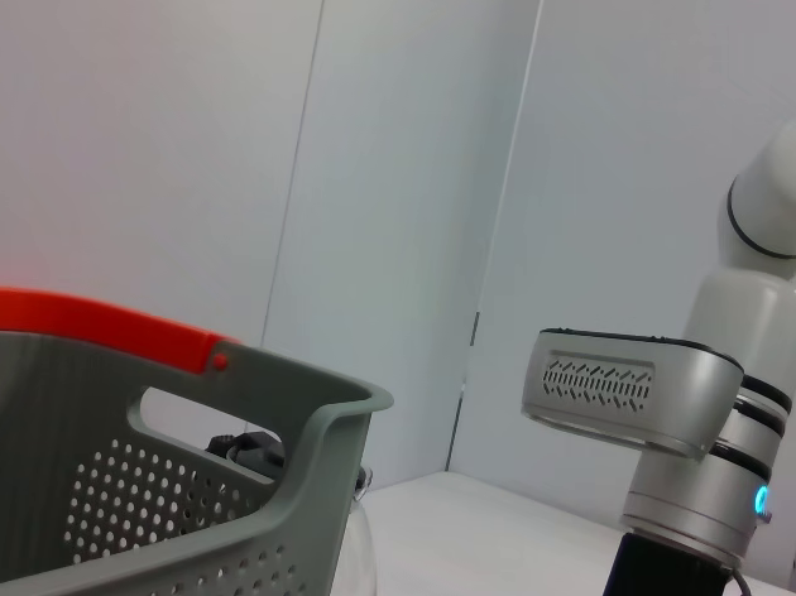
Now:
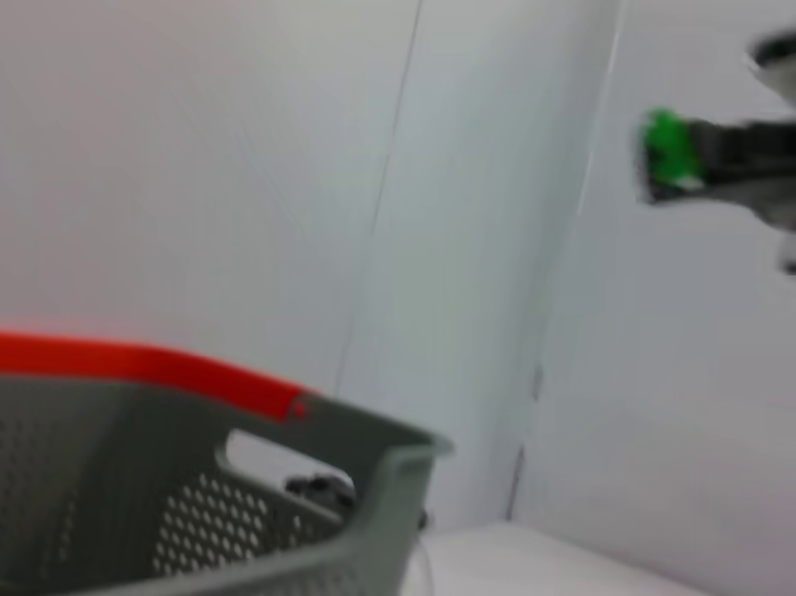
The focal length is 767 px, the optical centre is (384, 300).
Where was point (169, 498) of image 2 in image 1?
[80, 465]
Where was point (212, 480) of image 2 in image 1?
[127, 444]
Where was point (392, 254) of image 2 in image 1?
[322, 196]
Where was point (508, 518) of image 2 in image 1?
[447, 467]
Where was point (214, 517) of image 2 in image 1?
[129, 485]
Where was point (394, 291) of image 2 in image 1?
[325, 236]
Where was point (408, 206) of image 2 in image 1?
[338, 144]
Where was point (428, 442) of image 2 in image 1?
[363, 396]
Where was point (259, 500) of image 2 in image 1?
[179, 465]
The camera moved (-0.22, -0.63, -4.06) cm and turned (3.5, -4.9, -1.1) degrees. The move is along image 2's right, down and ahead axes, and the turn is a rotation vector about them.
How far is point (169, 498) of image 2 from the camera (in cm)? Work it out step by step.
Match in image 1: (80, 465)
Lens distortion: small
With the camera's turn undone = (80, 465) rotated by (-3.5, 4.9, 1.1) degrees = (146, 504)
Shift in x = 146 − 169 = -23 px
Pixels from centre = 146 − 384 = -238 px
Depth = (focal length × move right − pixels from centre × move ahead) / shift = (767 × (-0.22) − (-238) × (-4.06)) / (-23) = (-168.74 − 966.28) / (-23) = -1135.02 / (-23) = 49.3 cm
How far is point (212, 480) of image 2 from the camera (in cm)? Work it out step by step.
Match in image 1: (127, 444)
Lens distortion: small
With the camera's turn undone = (127, 444) rotated by (-3.5, 4.9, 1.1) degrees = (192, 485)
Shift in x = 192 − 212 = -20 px
Pixels from centre = 192 − 384 = -192 px
Depth = (focal length × move right − pixels from centre × move ahead) / shift = (767 × (-0.22) − (-192) × (-4.06)) / (-20) = (-168.74 − 779.52) / (-20) = -948.26 / (-20) = 47.4 cm
